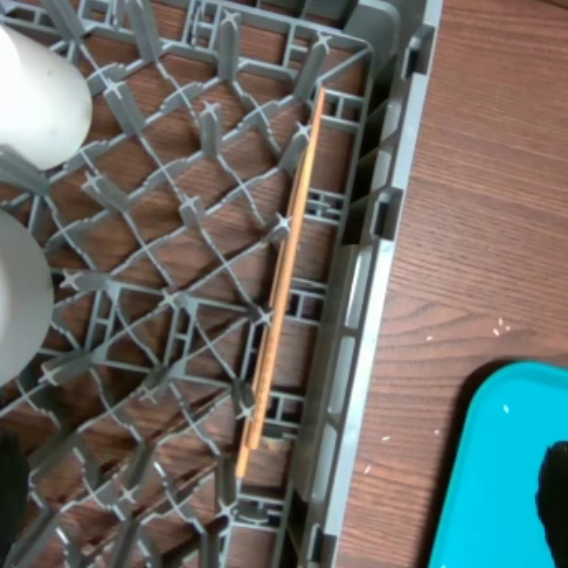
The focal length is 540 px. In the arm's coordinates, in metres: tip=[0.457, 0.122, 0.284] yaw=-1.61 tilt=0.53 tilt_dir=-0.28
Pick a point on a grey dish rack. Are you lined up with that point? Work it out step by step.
Grey dish rack: pixel (352, 22)
Going straight down, the gripper lands at: (228, 344)
Gap right in the image ≈ 0.079 m
Gap up in the image ≈ 0.220 m
Image right, in the arm's axes = (cos(yaw), sin(yaw)) = (cos(-1.61), sin(-1.61)) = (-0.039, -0.999)
Image up, in the arm's axes = (-sin(yaw), cos(yaw)) = (0.999, -0.039)
Move = gap right * image right + gap up * image up = 0.079 * (-0.039, -0.999) + 0.220 * (0.999, -0.039) = (0.217, -0.088) m
Target = tip + move = (0.457, 0.122) + (0.217, -0.088) = (0.674, 0.034) m
Length of the move = sqrt(0.217^2 + (-0.088)^2) = 0.234 m
Lined up (within 0.02 m)? 0.234 >= 0.02, so no
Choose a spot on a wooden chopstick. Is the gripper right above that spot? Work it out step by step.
Wooden chopstick: pixel (301, 189)
Going straight down, the gripper lands at: (228, 344)
Gap right in the image ≈ 0.042 m
Gap up in the image ≈ 0.100 m
Image right, in the arm's axes = (cos(yaw), sin(yaw)) = (cos(-1.61), sin(-1.61)) = (-0.039, -0.999)
Image up, in the arm's axes = (-sin(yaw), cos(yaw)) = (0.999, -0.039)
Move = gap right * image right + gap up * image up = 0.042 * (-0.039, -0.999) + 0.100 * (0.999, -0.039) = (0.098, -0.046) m
Target = tip + move = (0.457, 0.122) + (0.098, -0.046) = (0.555, 0.076) m
Length of the move = sqrt(0.098^2 + (-0.046)^2) = 0.108 m
Lined up (within 0.02 m)? 0.108 >= 0.02, so no
